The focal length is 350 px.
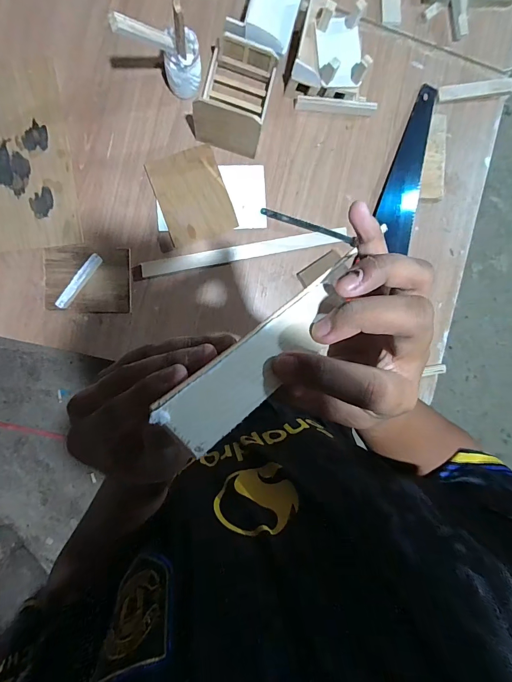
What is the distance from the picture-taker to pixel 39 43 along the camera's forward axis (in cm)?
63.7

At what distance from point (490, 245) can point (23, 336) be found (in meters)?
1.807

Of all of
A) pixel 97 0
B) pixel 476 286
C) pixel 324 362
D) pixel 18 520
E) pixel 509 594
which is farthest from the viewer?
pixel 476 286

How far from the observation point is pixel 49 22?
25.14 inches

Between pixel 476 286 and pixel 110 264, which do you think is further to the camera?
pixel 476 286

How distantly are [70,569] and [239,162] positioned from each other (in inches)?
27.03

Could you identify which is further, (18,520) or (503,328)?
(503,328)

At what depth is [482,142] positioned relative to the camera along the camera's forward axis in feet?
2.454

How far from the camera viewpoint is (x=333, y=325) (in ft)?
0.562

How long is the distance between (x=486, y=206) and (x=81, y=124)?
1674mm

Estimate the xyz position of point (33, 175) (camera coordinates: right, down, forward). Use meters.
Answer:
(-0.411, -0.306, 0.640)

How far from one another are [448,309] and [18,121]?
0.917m

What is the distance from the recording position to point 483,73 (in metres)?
0.740

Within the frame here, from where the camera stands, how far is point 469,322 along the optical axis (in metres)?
1.582

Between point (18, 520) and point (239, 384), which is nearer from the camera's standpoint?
point (239, 384)

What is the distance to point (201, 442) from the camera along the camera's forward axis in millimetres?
150

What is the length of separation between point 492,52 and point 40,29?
0.916 meters

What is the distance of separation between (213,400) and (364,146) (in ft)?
2.466

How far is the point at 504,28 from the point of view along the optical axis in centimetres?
74.4

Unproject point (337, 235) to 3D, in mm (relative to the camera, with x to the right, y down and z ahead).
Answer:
(169, -219, 715)

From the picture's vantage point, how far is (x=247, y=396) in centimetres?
16.4

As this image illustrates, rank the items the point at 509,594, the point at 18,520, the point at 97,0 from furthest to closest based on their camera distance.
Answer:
1. the point at 18,520
2. the point at 97,0
3. the point at 509,594

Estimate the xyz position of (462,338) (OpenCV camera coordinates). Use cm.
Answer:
(94.8, -1.3, 158.9)
